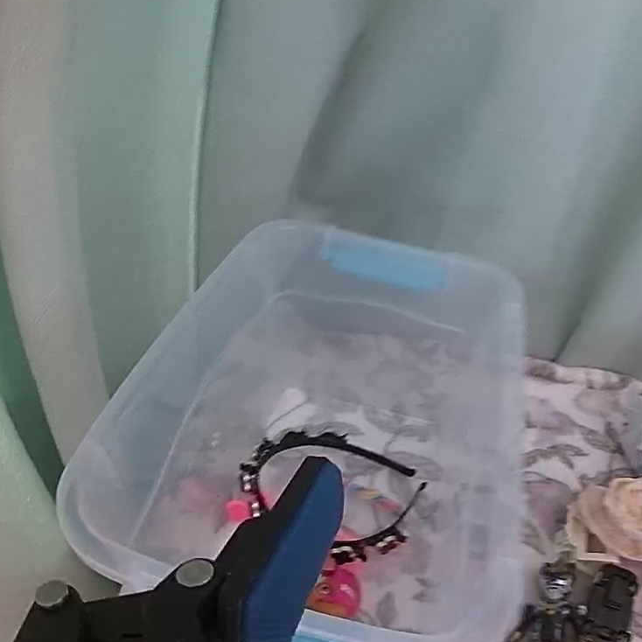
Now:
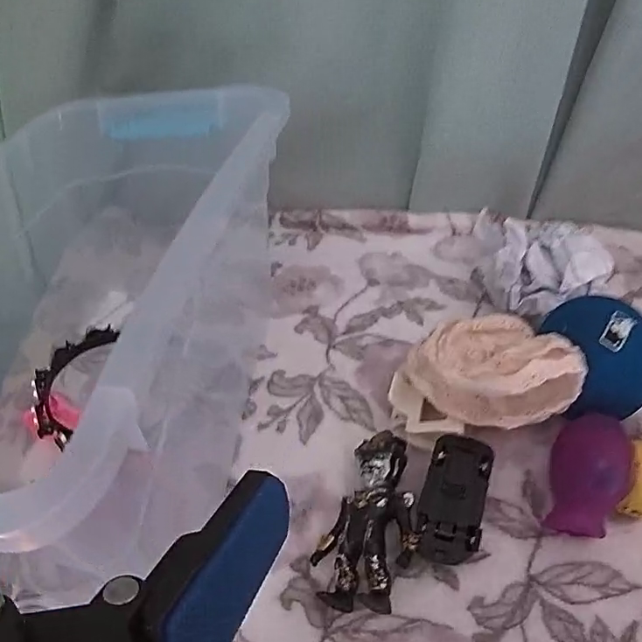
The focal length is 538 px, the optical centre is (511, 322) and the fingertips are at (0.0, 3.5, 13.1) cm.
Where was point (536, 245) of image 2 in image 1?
out of view
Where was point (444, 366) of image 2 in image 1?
[621, 519]
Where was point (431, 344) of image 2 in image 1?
[609, 497]
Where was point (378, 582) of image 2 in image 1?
out of view
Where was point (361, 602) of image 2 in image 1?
out of view
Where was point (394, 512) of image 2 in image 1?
[572, 618]
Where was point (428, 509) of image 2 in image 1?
[594, 617]
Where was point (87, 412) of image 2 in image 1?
[482, 576]
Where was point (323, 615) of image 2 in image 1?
out of view
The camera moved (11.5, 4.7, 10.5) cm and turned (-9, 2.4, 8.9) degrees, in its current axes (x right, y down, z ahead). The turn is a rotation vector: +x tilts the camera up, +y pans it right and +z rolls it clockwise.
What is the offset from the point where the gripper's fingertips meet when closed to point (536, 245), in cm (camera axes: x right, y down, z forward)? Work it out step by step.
In image 1: out of view, so can't triangulate
Estimated depth ≈ 38.2 cm
Right of the camera = (x - centre x) · depth / focal length = (536 - 511) · 38.2 / 538 = 1.8 cm
Down from the camera = (y - centre y) · depth / focal length = (245 - 322) · 38.2 / 538 = -5.5 cm
From the fingertips = (right, down, depth) - fingertips = (1.8, -5.5, 38.2) - (0.0, 3.5, 13.1) = (1.8, -9.0, 25.1) cm
Is that point where the fingertips would close? no
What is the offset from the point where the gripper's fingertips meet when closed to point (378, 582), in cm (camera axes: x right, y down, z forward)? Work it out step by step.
In image 1: out of view, so can't triangulate
Estimated depth ≈ 23.1 cm
Right of the camera ≈ -6.4 cm
Down from the camera ≈ 12.5 cm
From the fingertips = (right, down, depth) - fingertips = (-6.4, 12.5, 23.1) - (0.0, 3.5, 13.1) = (-6.4, 9.0, 10.0) cm
Is that point where the fingertips would close? no
